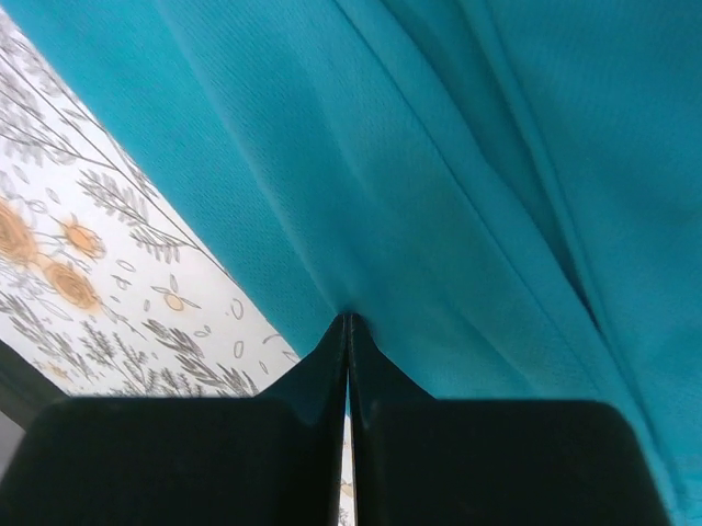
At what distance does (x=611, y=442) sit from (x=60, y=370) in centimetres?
31.8

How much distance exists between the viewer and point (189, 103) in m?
0.124

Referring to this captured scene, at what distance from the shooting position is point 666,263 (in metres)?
0.100

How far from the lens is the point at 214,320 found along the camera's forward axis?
0.185 m

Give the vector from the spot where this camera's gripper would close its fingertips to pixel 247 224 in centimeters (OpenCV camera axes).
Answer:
(-3.2, -3.3, -1.0)

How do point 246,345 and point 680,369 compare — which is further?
point 246,345

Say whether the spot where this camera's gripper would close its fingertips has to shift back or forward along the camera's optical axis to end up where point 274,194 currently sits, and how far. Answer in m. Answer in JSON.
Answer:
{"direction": "back", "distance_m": 0.023}

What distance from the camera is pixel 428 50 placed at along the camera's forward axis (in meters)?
0.096

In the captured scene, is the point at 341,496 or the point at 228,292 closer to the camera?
the point at 341,496

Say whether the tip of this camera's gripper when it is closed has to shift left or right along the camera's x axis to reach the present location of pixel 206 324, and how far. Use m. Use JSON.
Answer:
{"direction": "left", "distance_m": 0.062}

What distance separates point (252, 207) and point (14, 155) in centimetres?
11.2

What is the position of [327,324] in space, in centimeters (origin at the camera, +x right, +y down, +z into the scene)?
(-0.8, 2.0, 14.9)

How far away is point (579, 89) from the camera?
3.45 inches

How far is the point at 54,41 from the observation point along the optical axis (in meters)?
0.127

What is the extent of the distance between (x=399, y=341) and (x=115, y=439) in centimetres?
11.7

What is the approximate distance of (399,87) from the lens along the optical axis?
100 mm

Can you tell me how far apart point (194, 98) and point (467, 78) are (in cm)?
7.6

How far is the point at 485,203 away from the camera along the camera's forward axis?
0.109m

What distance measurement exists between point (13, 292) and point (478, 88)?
0.853 ft

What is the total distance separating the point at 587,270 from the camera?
108 mm

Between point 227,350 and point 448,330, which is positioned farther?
point 227,350

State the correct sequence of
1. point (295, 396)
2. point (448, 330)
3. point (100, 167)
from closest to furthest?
point (295, 396), point (448, 330), point (100, 167)

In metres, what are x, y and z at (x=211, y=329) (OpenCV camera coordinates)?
(-0.062, 0.027, 0.189)

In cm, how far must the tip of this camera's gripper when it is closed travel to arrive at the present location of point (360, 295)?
1.6

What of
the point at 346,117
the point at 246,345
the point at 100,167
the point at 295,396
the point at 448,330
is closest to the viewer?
the point at 295,396

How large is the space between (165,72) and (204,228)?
0.161 ft

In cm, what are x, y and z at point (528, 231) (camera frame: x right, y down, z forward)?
(4.5, -0.9, 11.0)
